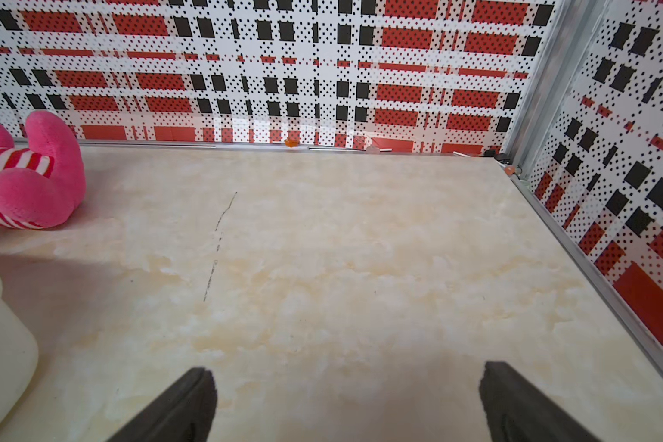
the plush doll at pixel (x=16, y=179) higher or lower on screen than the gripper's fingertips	higher
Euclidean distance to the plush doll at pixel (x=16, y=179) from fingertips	12.9 inches
